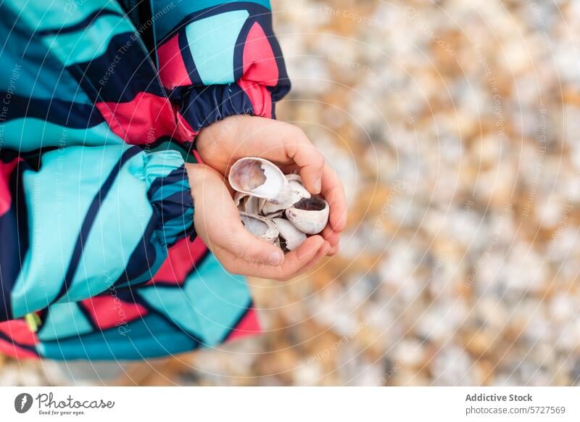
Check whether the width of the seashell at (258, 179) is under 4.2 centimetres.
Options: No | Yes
Yes
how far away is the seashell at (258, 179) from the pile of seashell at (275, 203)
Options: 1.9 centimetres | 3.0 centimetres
1.9 centimetres
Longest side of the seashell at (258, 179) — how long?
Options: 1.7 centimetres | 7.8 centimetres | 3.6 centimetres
3.6 centimetres
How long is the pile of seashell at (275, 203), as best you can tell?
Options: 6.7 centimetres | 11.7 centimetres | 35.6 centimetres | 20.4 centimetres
6.7 centimetres
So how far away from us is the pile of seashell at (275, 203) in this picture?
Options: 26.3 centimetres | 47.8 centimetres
47.8 centimetres
